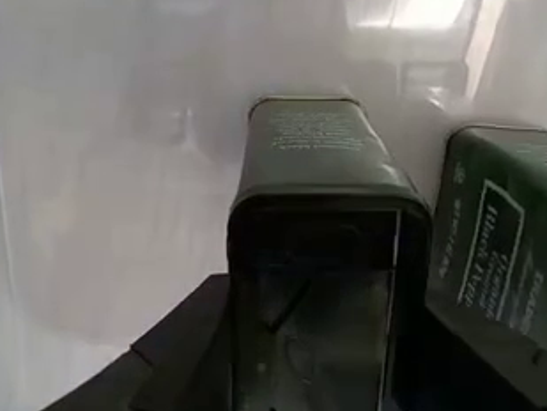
How far off is the surface at (439,211) from the dark tin at (321,323)?
Options: 1.5 inches | 3.3 inches | 0.7 inches
-> 3.3 inches
How far away does the dark tin at (321,323) sit from the point where this was shot?
Options: 5.1 inches | 3.4 inches | 7.5 inches | 11.1 inches
-> 3.4 inches
Check whether the distance from the camera to the surface at (439,211) exceeds 8.3 inches.
Options: Yes | No
-> No
Give me the range from the camera to the surface at (36,365).
Options: 4.4 inches | 7.7 inches
-> 7.7 inches
Can you measure the surface at (238,356) to the surface at (46,156)?
Options: 4.2 inches | 7.2 inches | 2.4 inches | 12.4 inches
-> 4.2 inches
farther from camera: the surface at (246,381) or the surface at (46,156)?
Options: the surface at (246,381) | the surface at (46,156)
-> the surface at (46,156)
